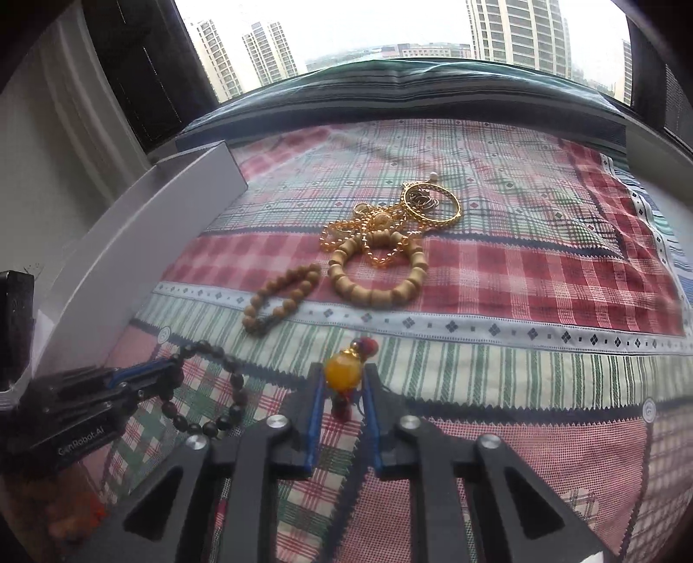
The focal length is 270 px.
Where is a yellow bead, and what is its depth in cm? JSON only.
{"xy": [342, 368], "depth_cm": 10.9}
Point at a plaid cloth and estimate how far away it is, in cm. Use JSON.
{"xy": [532, 264], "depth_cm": 19.0}
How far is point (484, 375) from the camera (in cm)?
15.4
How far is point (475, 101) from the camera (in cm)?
34.0
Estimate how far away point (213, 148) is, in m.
0.319
